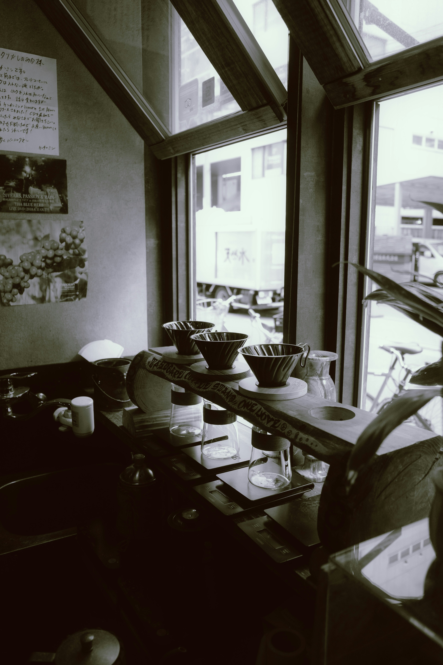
Is the glass coffee server jar at pixel (270, 461)'s width bigger than 0.4 feet? Answer yes or no. Answer: No
